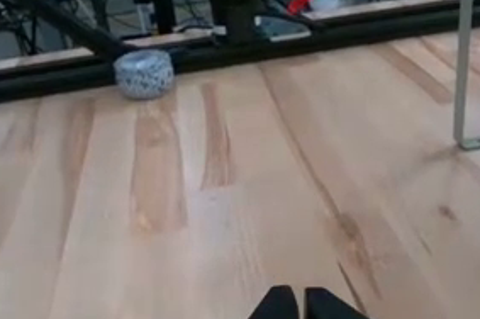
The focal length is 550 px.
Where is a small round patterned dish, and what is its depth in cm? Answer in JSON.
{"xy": [145, 65], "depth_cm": 59.0}
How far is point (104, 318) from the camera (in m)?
0.318
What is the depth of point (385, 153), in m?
0.442
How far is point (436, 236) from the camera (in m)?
0.347
